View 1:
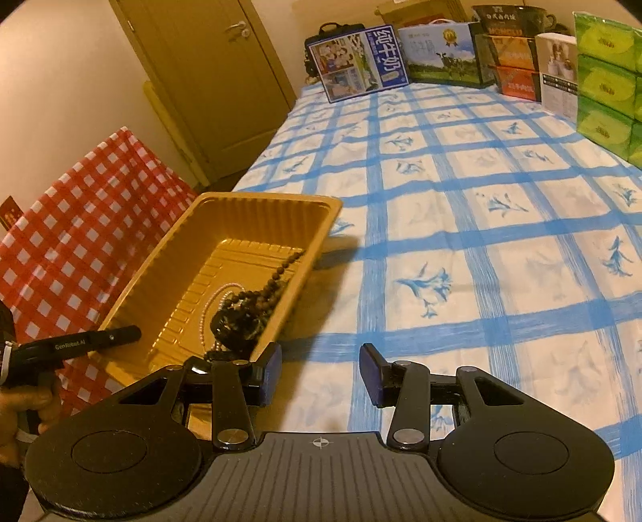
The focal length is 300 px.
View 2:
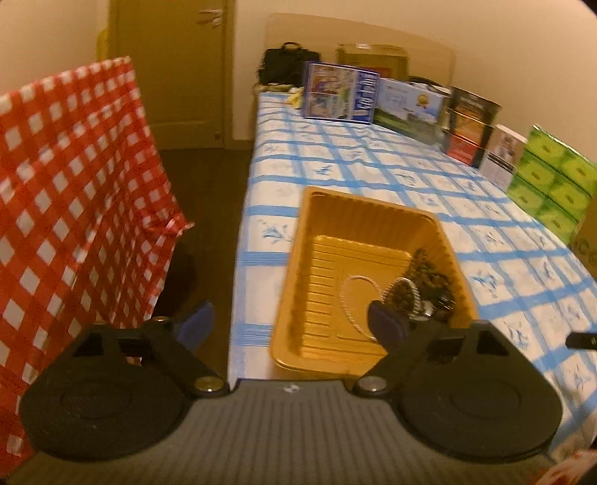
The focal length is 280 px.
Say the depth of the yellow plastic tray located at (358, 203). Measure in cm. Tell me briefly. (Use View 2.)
Roughly 39.6 centimetres from the viewpoint.
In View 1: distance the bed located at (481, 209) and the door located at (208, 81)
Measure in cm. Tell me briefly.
I get 207.1 centimetres.
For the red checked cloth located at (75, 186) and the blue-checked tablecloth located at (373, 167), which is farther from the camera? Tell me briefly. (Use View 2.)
I think the blue-checked tablecloth.
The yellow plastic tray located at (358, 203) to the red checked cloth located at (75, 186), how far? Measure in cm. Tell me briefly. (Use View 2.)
It's about 47.3 centimetres.
